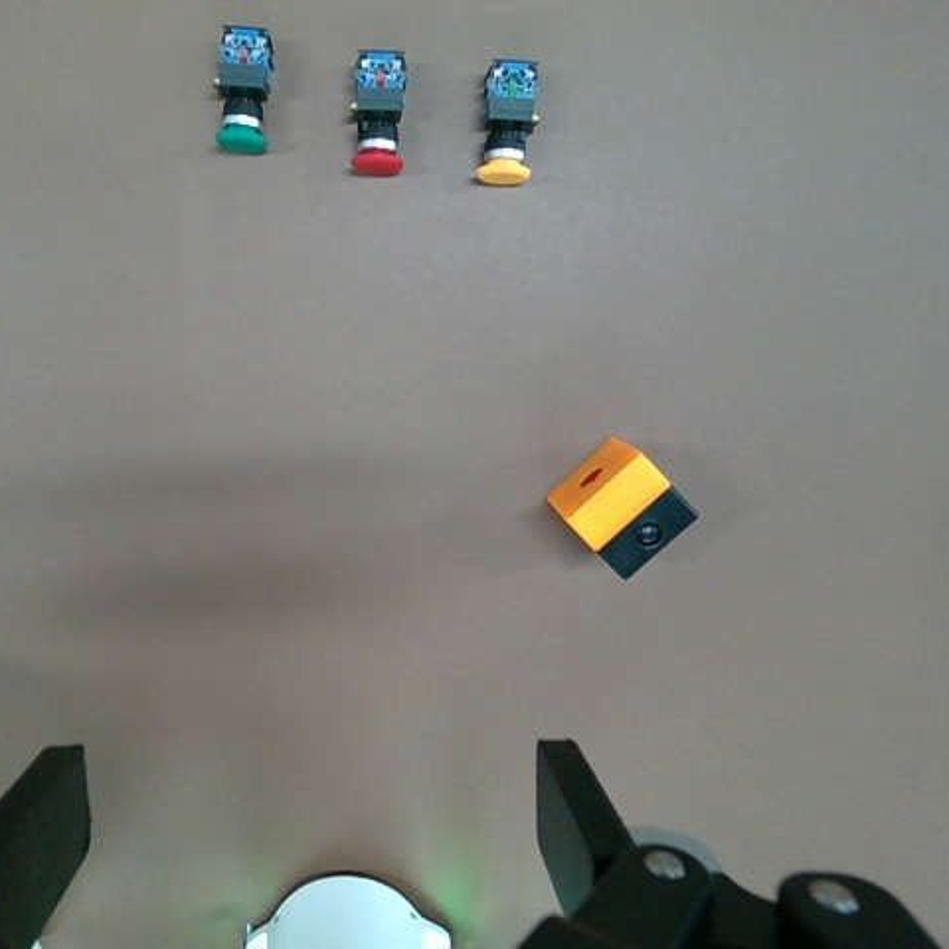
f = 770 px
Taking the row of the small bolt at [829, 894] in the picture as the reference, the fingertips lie above it.
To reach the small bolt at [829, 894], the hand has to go right.
